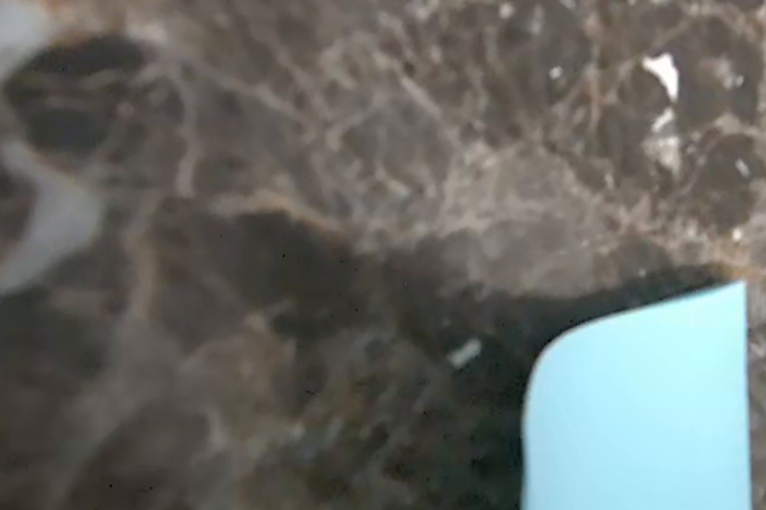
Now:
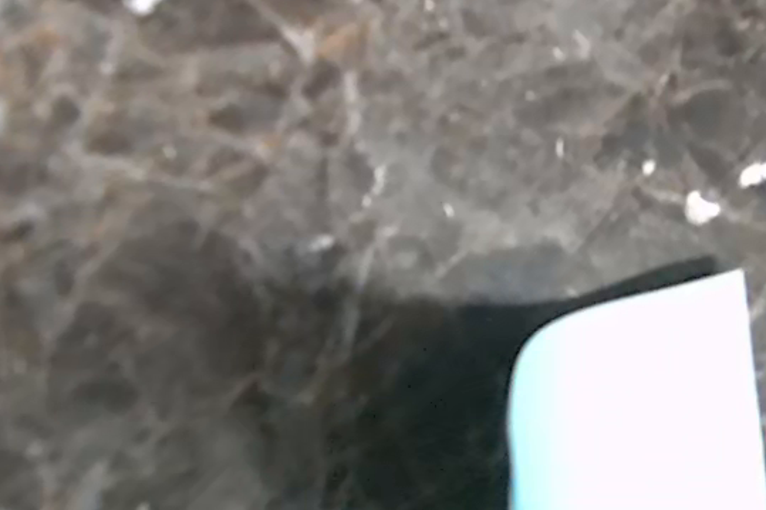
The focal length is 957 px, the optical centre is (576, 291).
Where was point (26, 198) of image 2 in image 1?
[327, 505]
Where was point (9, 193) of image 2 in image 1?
[317, 498]
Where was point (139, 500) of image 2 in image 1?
out of view
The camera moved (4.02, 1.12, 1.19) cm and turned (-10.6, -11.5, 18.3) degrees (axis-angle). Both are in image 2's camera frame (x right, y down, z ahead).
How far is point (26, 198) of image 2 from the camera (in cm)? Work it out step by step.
Same point in image 1: (327, 505)
Lens distortion: small, but non-square pixels can throw off triangulation
Depth by eye: about 7.1 cm
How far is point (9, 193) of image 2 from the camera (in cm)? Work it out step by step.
Same point in image 1: (317, 498)
Lens distortion: small, but non-square pixels can throw off triangulation
Depth by eye: about 7.0 cm
